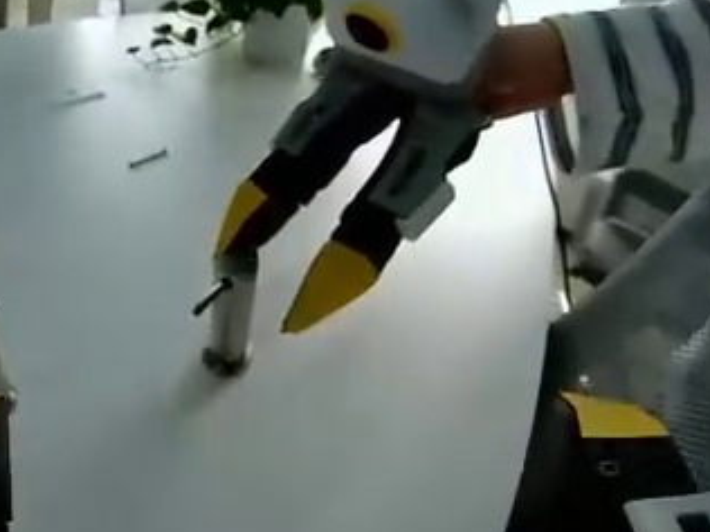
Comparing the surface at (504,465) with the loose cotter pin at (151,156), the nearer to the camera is the surface at (504,465).
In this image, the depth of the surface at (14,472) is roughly 0.153m.
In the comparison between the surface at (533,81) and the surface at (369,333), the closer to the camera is the surface at (533,81).
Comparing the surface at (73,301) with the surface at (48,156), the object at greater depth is the surface at (48,156).
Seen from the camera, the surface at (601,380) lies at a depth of 0.287m.
